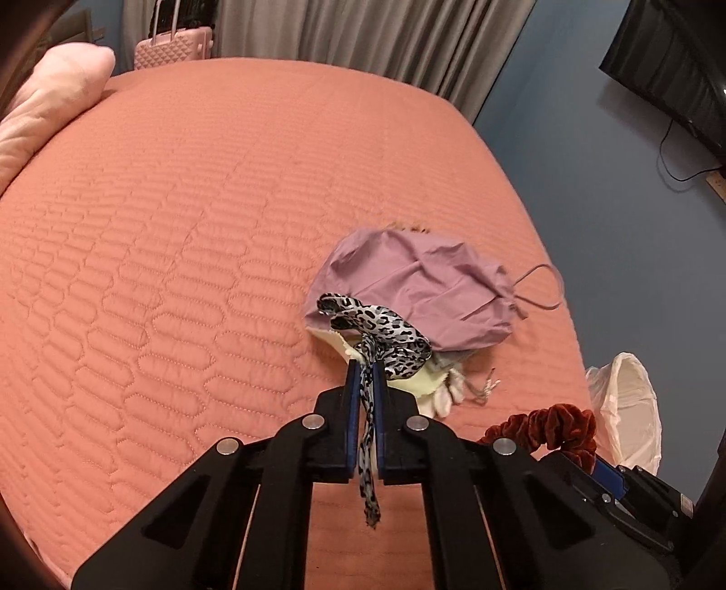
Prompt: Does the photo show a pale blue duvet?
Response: No.

Prompt: Which sits closer to the camera, point (409,56) or point (505,138), in this frame?
Response: Point (409,56).

Prompt: Okay, point (588,159) versus the grey leopard-print ribbon: which one's closer to the camera?
Response: The grey leopard-print ribbon.

Prompt: Would the mauve drawstring pouch at pixel (422,286) be more than 39 cm from the camera in this shot?
Response: No.

Prompt: Locate a bed with one point.
Response: (182,250)

